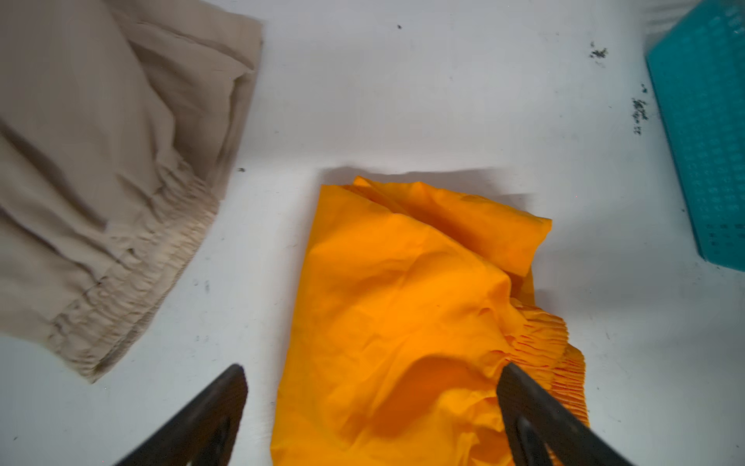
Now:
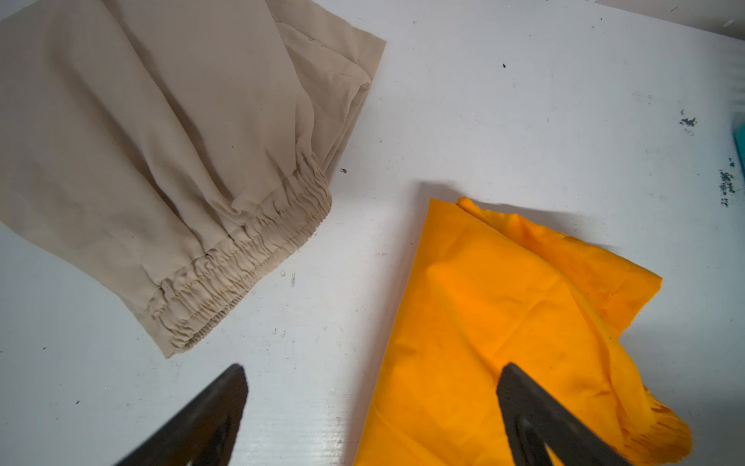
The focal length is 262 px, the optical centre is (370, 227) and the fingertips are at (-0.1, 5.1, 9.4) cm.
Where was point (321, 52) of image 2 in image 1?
[189, 49]
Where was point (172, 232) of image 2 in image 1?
[52, 270]
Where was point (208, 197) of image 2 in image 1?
[80, 229]
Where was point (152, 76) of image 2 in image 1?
out of view
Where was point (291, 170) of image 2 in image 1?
[154, 189]
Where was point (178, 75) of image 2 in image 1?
[14, 110]
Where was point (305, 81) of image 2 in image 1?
[175, 86]
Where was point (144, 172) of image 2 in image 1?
[7, 218]
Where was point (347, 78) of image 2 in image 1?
[220, 73]
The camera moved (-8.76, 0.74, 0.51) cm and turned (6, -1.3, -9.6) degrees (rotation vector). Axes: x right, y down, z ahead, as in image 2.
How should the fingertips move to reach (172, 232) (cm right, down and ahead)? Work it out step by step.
In image 1: (52, 270)
Lens distortion: small
With the camera's turn undone = (52, 270) rotated by (-6, 1.3, 9.6) degrees = (58, 244)
Shift in x = 58 - 172 = -114 px
Pixels from centre = 58 - 370 = -312 px
Depth = (focal length · move right - pixels from centre · move ahead) / shift = (262 · (-8.76) - (-312) · 0.51) / (-114) = (-2295.12 - (-159.12)) / (-114) = -2136 / (-114) = 18.7 cm
Right of the camera = (x - centre x) · depth / focal length = (172 - 370) · 18.7 / 262 = -14.1 cm
Down from the camera = (y - centre y) · depth / focal length = (232 - 227) · 18.7 / 262 = 0.4 cm
From the fingertips = (right, down, depth) - fingertips = (-14.1, 0.4, 18.7) - (-0.1, 5.1, 9.4) = (-14.0, -4.7, 9.3) cm
If I closed now, would that point be between the fingertips? no
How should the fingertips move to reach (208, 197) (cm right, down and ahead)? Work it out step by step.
In image 1: (80, 229)
Lens distortion: small
With the camera's turn undone = (80, 229) rotated by (-6, 1.3, 9.6) degrees = (95, 209)
Shift in x = 95 - 208 = -113 px
Pixels from centre = 95 - 370 = -275 px
Depth = (focal length · move right - pixels from centre · move ahead) / shift = (262 · (-8.76) - (-275) · 0.51) / (-113) = (-2295.12 - (-140.25)) / (-113) = -2154.87 / (-113) = 19.1 cm
Right of the camera ≈ -11.8 cm
Down from the camera ≈ -2.0 cm
From the fingertips = (right, down, depth) - fingertips = (-11.8, -2.0, 19.1) - (-0.1, 5.1, 9.4) = (-11.7, -7.1, 9.7) cm
If I closed now, would that point be between the fingertips? no
